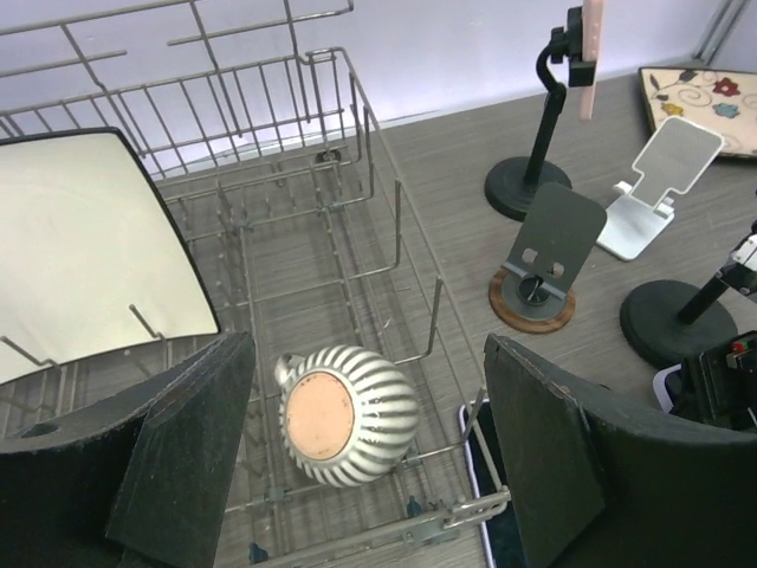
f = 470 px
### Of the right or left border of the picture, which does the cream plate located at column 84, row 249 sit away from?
right

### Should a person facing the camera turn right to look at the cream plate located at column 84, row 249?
yes

